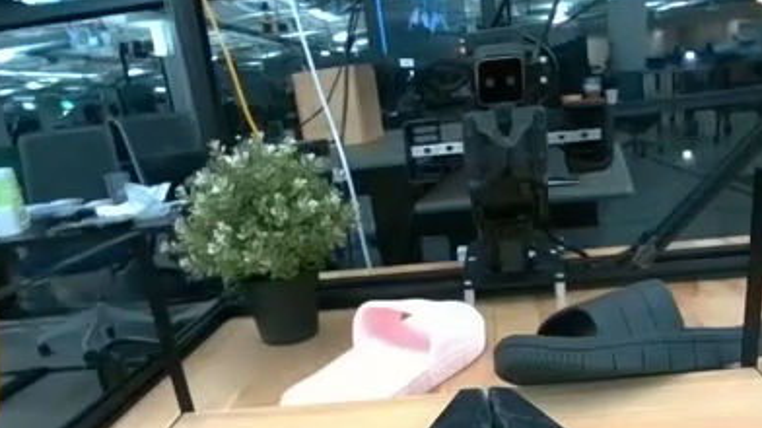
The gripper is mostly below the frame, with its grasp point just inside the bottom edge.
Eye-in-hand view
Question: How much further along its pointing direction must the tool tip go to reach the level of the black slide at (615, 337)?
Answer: 0.311 meters.

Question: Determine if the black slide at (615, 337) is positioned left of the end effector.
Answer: No.

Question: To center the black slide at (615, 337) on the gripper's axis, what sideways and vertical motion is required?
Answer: 0.119 meters to the right and 0.115 meters down.

